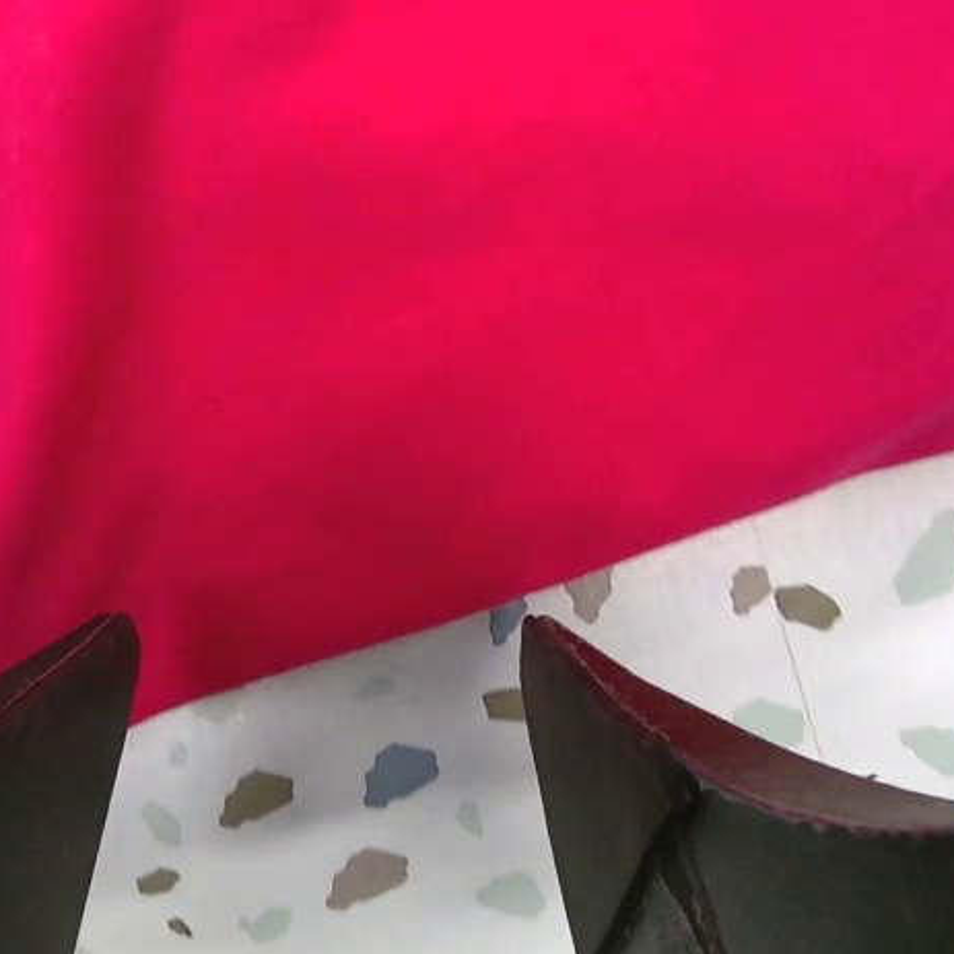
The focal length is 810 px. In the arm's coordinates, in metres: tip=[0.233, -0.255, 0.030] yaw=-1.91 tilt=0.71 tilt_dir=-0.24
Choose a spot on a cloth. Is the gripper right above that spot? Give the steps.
Cloth: at (124, 303)
Spot straight below the gripper: (336, 608)
Error right in the image ≈ -0.039 m
Error up in the image ≈ 0.060 m
Image right, in the arm's axes = (cos(yaw), sin(yaw)) = (cos(-1.91), sin(-1.91)) = (-0.333, -0.943)
Image up, in the arm's axes = (-sin(yaw), cos(yaw)) = (0.943, -0.333)
Move = error right × image right + error up × image up = -0.039 × (-0.333, -0.943) + 0.060 × (0.943, -0.333) = (0.070, 0.017) m
New position = tip + move = (0.233, -0.255) + (0.070, 0.017) = (0.303, -0.238) m
Distance to move = √(0.070² + 0.017²) = 0.072 m
Lined up (within 0.02 m)? 0.072 ≥ 0.02, so no
